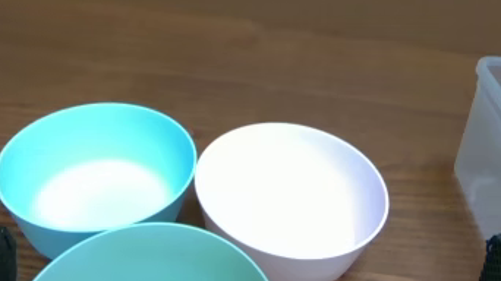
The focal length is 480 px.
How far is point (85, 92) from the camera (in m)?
0.437
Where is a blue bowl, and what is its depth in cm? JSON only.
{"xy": [94, 167], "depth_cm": 34.7}
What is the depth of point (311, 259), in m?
0.243
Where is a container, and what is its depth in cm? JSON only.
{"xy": [292, 195], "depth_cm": 34.2}
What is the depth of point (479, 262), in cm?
31.3
